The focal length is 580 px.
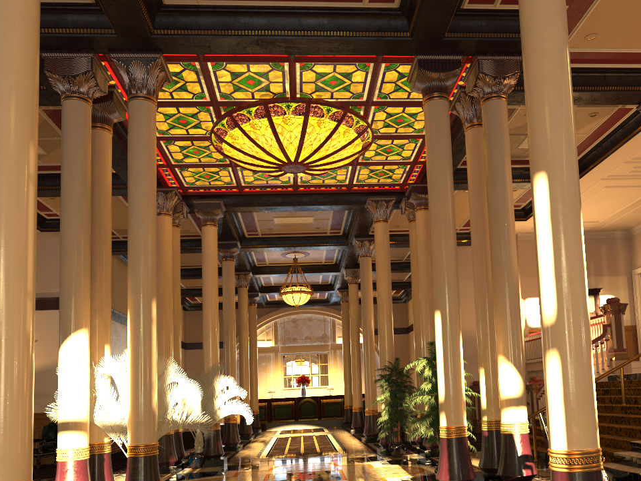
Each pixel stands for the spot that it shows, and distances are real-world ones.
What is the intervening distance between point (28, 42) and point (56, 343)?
12586 mm

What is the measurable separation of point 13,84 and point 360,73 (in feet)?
18.9

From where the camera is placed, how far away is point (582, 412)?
3.82 metres

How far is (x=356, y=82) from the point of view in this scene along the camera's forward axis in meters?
9.45

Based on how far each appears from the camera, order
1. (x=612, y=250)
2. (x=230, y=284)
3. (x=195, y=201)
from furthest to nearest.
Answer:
1. (x=612, y=250)
2. (x=230, y=284)
3. (x=195, y=201)

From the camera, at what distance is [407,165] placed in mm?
12685

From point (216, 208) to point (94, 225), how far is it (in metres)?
5.10

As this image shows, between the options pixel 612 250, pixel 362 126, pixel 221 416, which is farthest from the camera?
pixel 612 250

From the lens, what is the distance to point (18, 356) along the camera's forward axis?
389cm

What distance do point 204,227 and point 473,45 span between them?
7.46 m

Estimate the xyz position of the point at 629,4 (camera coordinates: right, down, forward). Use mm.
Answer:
(3948, -3006, 7825)

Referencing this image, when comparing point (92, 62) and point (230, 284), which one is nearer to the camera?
point (92, 62)

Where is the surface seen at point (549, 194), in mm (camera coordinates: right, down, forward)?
(1682, -341, 4282)

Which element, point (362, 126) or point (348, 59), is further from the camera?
point (362, 126)

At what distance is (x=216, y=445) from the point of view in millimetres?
12196

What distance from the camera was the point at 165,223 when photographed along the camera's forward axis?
1262cm

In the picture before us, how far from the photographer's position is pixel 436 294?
7.59m

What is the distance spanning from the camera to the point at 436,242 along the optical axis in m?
7.74

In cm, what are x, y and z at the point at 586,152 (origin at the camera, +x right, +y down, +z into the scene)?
(554, -183, 1223)

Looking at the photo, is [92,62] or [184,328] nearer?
[92,62]

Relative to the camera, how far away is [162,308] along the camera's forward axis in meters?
12.1

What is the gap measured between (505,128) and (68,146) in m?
5.72

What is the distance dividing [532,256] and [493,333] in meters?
11.3
